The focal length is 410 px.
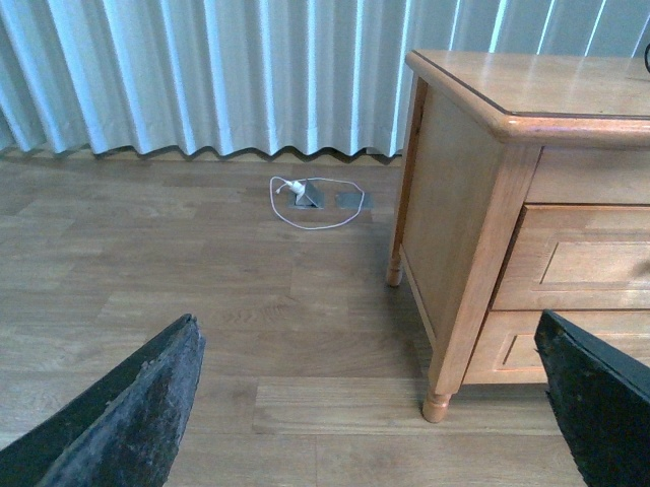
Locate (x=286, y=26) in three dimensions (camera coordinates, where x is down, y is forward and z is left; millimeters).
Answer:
(-734, 1330, 124)

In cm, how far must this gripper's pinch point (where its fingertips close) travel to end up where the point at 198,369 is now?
4.4

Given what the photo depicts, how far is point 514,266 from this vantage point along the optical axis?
1.533 feet

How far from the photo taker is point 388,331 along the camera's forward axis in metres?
0.844

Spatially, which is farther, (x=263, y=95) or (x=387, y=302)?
(x=263, y=95)

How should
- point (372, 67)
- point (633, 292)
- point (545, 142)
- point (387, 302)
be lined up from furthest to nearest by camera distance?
1. point (372, 67)
2. point (387, 302)
3. point (633, 292)
4. point (545, 142)

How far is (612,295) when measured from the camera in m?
0.499

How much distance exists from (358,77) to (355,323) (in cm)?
92.1

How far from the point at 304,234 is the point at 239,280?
252 millimetres

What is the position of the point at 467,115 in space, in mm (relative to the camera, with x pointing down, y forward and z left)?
(-158, 476, -169)

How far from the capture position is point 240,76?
1410mm

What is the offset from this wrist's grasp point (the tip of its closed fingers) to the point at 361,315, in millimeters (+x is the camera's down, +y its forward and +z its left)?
(125, 780, -69)

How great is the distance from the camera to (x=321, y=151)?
1.614 metres

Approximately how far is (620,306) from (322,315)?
1.752 feet

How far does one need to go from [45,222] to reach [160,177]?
0.392 m

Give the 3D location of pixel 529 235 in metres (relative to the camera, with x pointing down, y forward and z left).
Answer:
(-0.014, 0.444, -0.226)

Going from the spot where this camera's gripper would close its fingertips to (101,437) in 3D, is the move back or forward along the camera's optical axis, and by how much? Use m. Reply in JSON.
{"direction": "back", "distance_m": 0.037}

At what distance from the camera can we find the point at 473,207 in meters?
0.457

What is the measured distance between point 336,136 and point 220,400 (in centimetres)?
112.1

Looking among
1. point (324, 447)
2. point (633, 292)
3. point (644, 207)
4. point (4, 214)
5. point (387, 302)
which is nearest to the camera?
point (644, 207)

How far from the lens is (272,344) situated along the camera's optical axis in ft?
2.644

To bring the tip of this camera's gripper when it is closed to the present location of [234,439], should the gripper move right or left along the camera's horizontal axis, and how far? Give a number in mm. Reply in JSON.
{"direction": "left", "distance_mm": 153}

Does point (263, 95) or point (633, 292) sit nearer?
point (633, 292)

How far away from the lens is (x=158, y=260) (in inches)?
40.09

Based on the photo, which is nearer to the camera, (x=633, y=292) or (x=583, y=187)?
(x=583, y=187)

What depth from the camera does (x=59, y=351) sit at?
775 mm

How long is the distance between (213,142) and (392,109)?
26.58 inches
